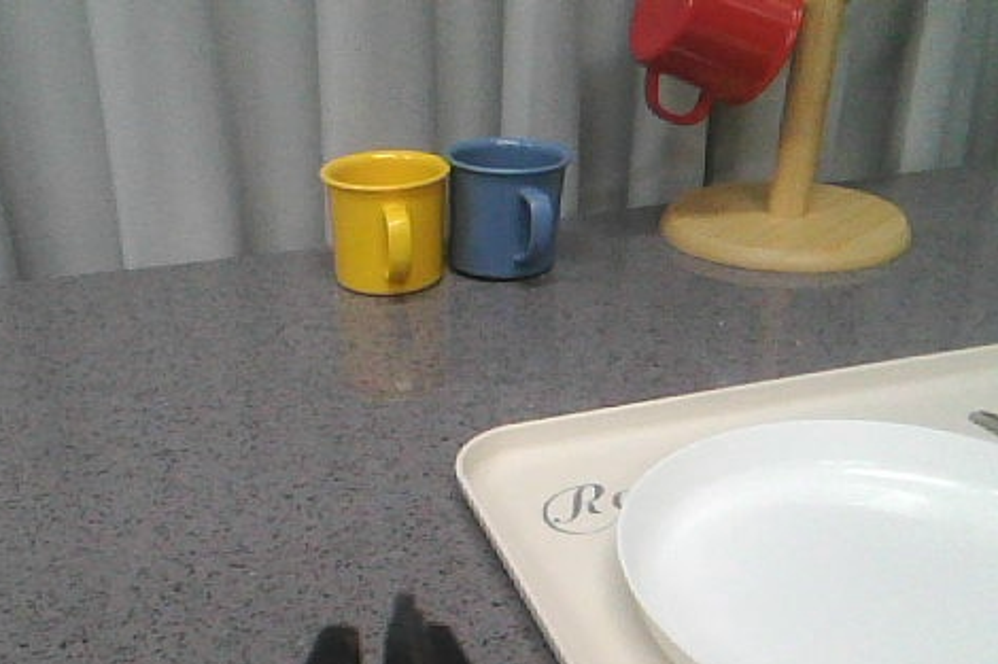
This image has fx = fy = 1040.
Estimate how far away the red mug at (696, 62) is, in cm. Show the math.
Physical size ≈ 7.7 cm
Edge pixels: (640, 62), (784, 62)
Apparent size = 784 - 640 = 144 px
Distance = focal length * physical size / apparent size = 1040 * 7.7 / 144 = 55.6 cm
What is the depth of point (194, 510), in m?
0.425
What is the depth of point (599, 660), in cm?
33.7
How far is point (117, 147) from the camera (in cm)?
63.5
